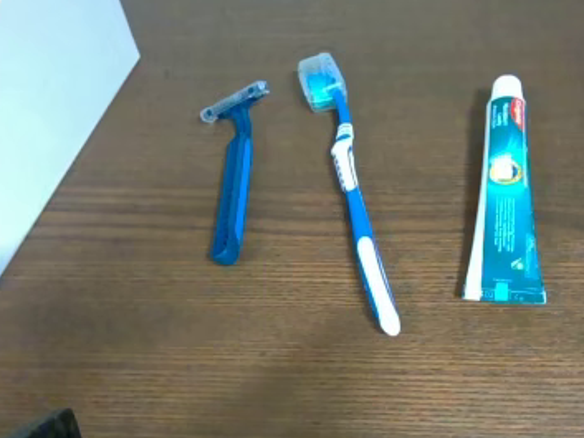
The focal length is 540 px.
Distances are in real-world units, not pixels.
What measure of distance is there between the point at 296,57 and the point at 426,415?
0.847 ft

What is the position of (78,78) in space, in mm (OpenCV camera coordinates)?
(-121, -80, 322)

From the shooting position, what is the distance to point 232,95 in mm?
339

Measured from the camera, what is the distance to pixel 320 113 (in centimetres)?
33.5

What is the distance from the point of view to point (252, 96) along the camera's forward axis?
1.100 feet

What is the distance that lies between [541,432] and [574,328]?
0.169 feet

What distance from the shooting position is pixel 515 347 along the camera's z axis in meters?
0.221

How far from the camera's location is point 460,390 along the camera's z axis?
0.695ft

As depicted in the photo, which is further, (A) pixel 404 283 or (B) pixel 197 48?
(B) pixel 197 48

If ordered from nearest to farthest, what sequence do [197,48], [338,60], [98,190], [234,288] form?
[234,288] → [98,190] → [338,60] → [197,48]

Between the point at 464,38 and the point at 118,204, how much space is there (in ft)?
0.836

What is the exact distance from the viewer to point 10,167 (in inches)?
10.90

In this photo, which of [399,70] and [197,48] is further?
[197,48]

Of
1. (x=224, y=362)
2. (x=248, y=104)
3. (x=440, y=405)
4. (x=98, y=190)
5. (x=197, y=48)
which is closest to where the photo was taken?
(x=440, y=405)

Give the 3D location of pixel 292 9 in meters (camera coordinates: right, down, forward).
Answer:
(0.001, -0.160, 0.418)

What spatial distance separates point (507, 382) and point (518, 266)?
53mm

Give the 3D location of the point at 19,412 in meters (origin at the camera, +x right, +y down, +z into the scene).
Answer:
(-0.113, 0.081, 0.230)

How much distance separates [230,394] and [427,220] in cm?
12.8

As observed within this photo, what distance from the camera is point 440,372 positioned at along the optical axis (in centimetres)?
21.8

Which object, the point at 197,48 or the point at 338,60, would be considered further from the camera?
the point at 197,48

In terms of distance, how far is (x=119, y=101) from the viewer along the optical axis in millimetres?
361

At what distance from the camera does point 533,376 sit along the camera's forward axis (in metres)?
0.212

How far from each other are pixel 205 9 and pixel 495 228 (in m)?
0.296
